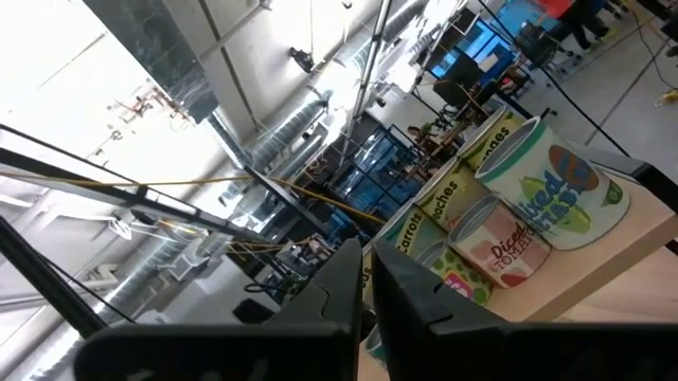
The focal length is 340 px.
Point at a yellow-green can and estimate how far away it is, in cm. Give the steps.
Pixel: (502, 123)
Edge pixels: (464, 161), (513, 112)
Span in the image = √((513 − 464)² + (161 − 112)²) = 69 px
True span ≈ 6.4 cm
Depth = focal length × true span / span in the image = 340 × 6.4 / 69 = 31.5 cm
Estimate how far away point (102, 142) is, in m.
2.641
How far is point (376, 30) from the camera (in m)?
4.103
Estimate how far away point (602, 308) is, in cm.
39.2
